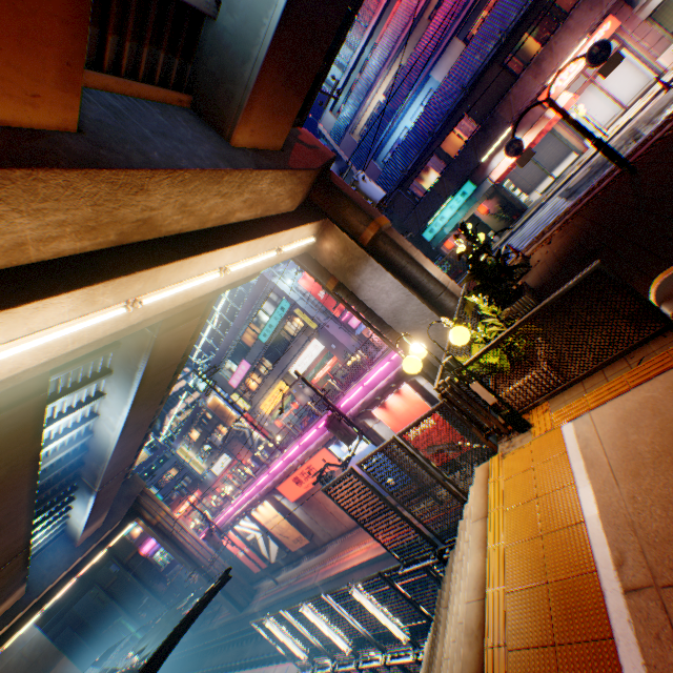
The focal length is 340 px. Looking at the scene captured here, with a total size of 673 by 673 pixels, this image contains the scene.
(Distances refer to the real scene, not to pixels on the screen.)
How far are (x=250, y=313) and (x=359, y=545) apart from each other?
21866mm

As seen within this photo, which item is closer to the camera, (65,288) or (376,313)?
(65,288)

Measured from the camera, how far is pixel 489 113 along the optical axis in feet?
61.7

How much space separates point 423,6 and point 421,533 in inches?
1138

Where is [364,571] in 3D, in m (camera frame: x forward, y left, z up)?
(19.55, -1.62, -13.65)

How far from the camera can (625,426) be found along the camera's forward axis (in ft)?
11.9

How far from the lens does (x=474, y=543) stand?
13.7ft

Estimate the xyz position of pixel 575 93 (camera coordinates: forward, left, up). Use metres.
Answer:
(18.23, -12.96, 13.19)

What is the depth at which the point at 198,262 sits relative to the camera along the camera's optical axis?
692 cm

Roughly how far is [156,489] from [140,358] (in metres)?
60.1

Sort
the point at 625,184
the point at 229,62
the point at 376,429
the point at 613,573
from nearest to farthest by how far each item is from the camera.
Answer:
the point at 613,573 < the point at 229,62 < the point at 625,184 < the point at 376,429

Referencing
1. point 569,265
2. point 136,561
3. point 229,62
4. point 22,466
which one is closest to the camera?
point 229,62

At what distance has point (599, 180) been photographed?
1229 centimetres

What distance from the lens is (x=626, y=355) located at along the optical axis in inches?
173

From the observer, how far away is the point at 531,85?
17.6 meters

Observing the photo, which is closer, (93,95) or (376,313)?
(93,95)

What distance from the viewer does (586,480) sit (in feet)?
11.6

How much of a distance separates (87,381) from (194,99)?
10.6m

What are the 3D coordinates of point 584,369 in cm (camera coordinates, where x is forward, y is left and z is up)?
(459, -338, -45)

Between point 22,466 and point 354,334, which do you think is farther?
point 354,334

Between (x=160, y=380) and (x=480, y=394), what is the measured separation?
13566mm

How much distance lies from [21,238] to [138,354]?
344 inches

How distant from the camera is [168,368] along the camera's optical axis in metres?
14.3
